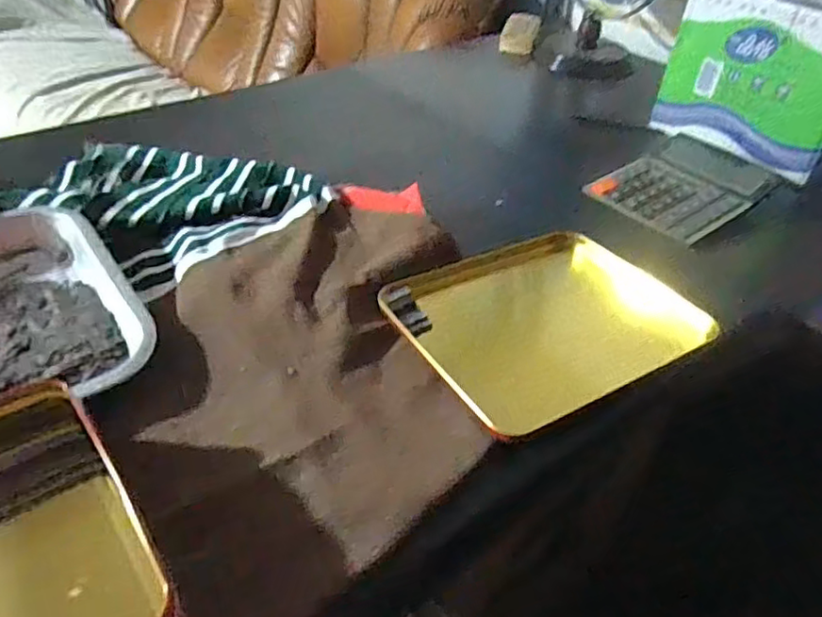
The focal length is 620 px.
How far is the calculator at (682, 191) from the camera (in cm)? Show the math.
Opposite edges: (583, 192), (779, 180)
Actual size ≈ 24.8 cm
Size in the image = sqrt((779 - 583)^2 + (192 - 180)^2) = 196 px
Distance = focal length * actual size / size in the image = 620 * 24.8 / 196 = 78.4 cm
